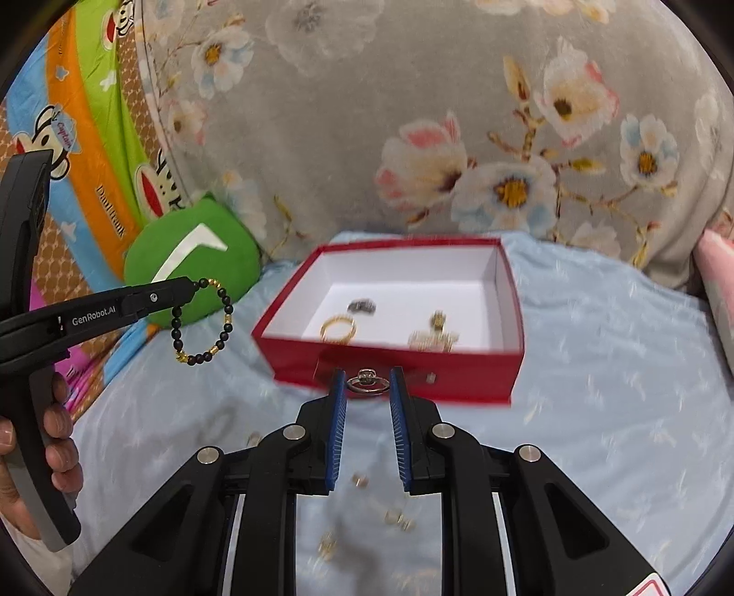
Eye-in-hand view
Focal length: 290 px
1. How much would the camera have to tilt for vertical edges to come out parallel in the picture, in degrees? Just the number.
32
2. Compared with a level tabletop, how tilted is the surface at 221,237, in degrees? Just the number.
54
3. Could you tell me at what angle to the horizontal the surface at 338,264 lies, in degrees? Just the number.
88
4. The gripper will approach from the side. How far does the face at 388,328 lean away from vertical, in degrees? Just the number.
85
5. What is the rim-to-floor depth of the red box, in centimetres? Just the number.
9
